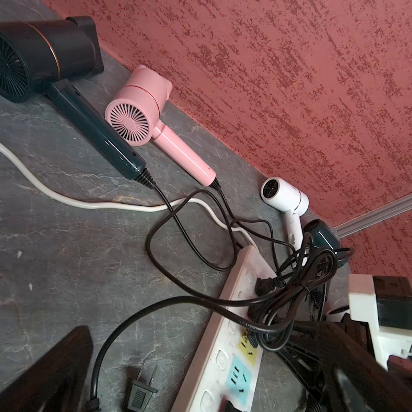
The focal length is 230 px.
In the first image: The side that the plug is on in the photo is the left.
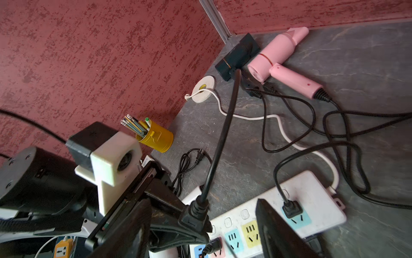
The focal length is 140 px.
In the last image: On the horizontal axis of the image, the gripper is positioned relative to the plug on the left.
